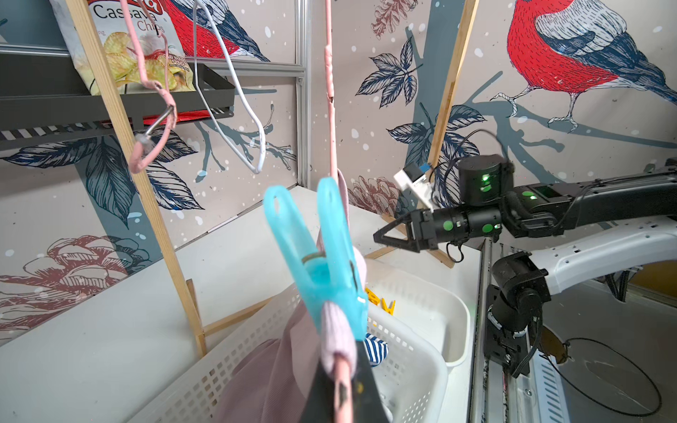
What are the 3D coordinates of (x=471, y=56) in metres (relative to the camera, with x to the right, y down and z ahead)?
(0.347, -0.380, 0.620)

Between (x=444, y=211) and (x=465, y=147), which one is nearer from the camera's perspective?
(x=444, y=211)

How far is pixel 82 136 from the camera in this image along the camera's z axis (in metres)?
0.34

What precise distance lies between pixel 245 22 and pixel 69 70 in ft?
1.42

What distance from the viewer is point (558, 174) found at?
626 millimetres

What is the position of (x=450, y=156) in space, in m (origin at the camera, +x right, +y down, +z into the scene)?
(0.346, -0.162, 0.741)

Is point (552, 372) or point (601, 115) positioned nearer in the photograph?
point (552, 372)

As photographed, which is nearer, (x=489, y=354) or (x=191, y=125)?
(x=489, y=354)

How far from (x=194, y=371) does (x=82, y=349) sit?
29.1cm

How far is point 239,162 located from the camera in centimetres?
80.9

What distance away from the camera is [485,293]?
0.59 meters

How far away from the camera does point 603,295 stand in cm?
60.5

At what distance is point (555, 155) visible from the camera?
0.61 m

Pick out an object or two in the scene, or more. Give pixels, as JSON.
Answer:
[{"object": "teal clothespin", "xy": [321, 263]}, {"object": "pink hanger", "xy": [332, 126]}]

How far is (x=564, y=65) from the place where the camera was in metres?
0.54

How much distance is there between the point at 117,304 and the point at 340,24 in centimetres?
90.2

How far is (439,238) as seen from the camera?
39.6 cm

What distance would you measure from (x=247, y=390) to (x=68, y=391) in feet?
1.02
